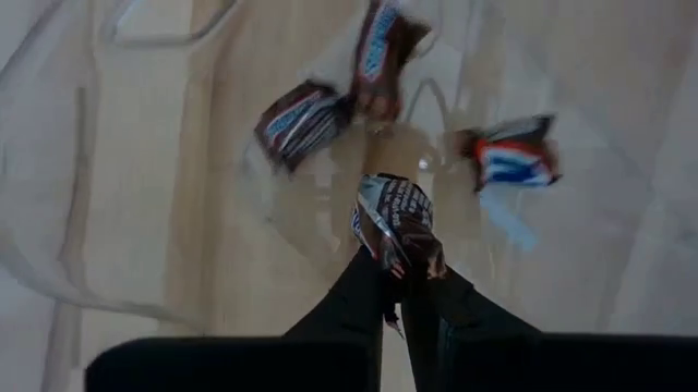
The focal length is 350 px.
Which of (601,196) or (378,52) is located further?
(601,196)

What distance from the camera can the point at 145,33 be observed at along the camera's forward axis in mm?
170

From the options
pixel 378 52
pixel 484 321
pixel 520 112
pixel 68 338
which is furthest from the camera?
pixel 68 338

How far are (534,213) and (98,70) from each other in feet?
0.751

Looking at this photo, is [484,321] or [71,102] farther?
[71,102]

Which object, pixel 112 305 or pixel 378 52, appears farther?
pixel 112 305

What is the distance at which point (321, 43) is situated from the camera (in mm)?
169

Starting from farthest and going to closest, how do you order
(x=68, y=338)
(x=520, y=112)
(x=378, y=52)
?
1. (x=68, y=338)
2. (x=520, y=112)
3. (x=378, y=52)

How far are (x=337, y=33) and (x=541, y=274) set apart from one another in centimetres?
15.8

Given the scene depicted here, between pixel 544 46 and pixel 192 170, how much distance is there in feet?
0.598

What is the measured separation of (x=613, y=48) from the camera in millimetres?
165

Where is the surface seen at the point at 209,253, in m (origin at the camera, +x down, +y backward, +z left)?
(0.028, -0.184, 0.074)

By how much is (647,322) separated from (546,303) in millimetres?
54

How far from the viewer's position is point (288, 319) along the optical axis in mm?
187

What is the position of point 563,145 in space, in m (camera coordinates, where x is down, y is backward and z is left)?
(-0.026, -0.172, -0.104)

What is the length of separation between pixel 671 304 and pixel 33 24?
35.0 centimetres

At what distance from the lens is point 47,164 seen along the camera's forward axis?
18.0 cm

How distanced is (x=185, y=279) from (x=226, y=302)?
0.96 inches

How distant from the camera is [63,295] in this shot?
0.620 ft

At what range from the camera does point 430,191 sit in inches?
6.94

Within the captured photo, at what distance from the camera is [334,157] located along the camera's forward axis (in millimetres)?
176

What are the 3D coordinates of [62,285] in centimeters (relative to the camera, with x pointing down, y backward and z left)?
(4.7, -18.8, 15.6)

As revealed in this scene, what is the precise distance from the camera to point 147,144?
177 mm
